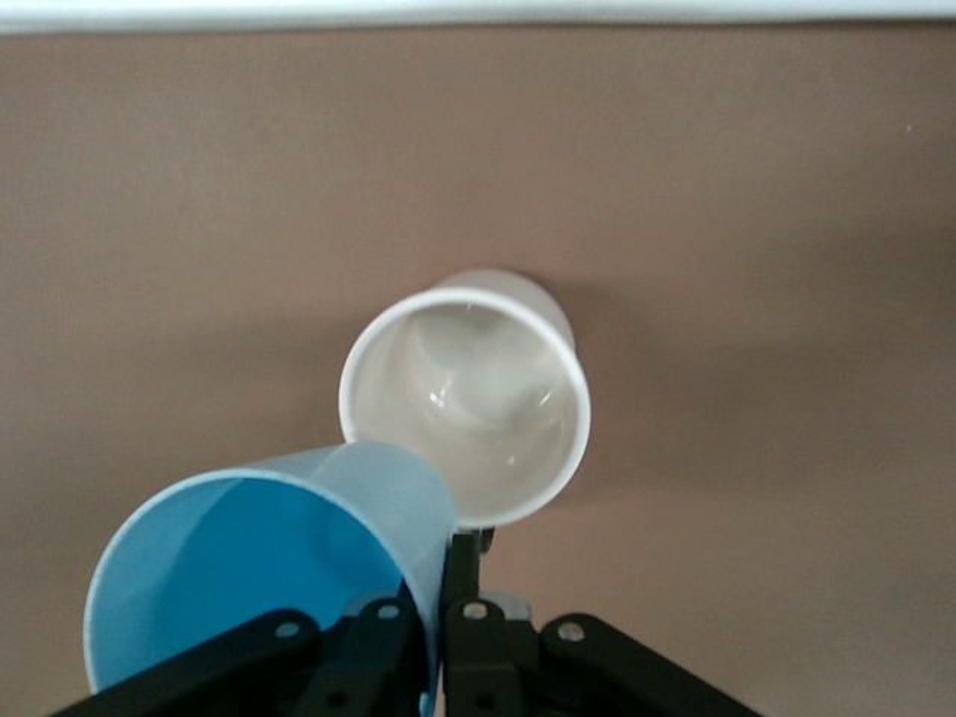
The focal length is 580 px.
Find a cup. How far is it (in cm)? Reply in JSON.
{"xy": [466, 377], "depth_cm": 29.2}
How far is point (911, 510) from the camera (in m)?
0.286
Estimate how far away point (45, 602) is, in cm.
39.3
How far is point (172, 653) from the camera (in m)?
0.143
